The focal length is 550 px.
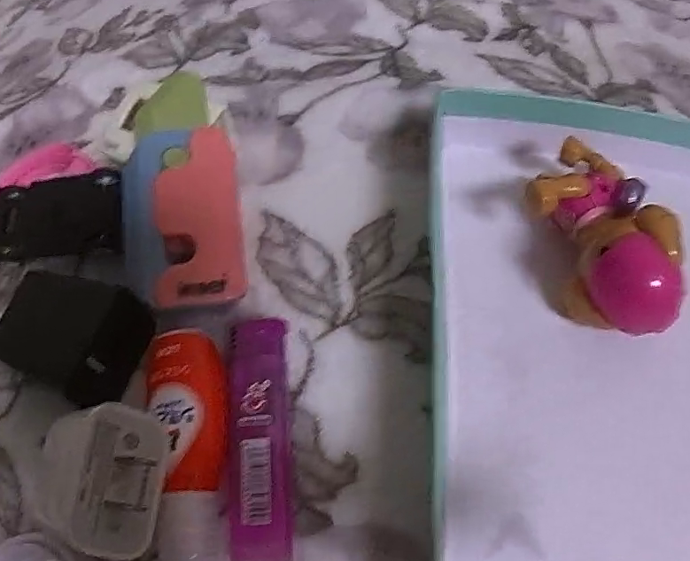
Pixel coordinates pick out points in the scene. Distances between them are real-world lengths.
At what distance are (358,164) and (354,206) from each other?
0.023 m

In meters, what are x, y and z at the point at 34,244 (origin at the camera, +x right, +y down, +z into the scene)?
(-0.126, -0.021, 0.197)

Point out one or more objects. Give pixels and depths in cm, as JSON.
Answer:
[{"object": "orange tube", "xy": [189, 422], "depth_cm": 15.5}, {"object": "purple lighter", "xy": [260, 443], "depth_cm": 15.8}, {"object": "tray", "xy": [438, 403], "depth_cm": 14.1}, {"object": "black toy car", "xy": [50, 212], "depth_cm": 19.9}, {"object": "white plug", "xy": [104, 483], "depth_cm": 12.8}, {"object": "black charger", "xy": [72, 336], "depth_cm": 16.3}]

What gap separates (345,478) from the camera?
0.162 m

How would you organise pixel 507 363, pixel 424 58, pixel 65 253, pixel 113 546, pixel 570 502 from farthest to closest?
pixel 424 58, pixel 65 253, pixel 507 363, pixel 570 502, pixel 113 546

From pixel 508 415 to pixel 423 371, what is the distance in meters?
0.032

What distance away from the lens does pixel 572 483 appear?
15.2 centimetres

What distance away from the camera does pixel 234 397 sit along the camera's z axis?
16.8 cm

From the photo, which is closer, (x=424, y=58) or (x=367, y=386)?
(x=367, y=386)

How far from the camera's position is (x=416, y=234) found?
209mm

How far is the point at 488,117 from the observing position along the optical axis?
214 mm

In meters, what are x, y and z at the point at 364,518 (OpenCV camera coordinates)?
(0.007, 0.072, 0.154)

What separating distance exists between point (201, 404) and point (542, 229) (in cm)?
14.2

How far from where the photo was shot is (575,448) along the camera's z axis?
15.8 cm

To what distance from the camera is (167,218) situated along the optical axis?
0.185m

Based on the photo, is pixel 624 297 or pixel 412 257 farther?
pixel 412 257

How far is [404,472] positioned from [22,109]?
28.2 cm

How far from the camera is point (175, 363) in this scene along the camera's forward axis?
0.165 meters
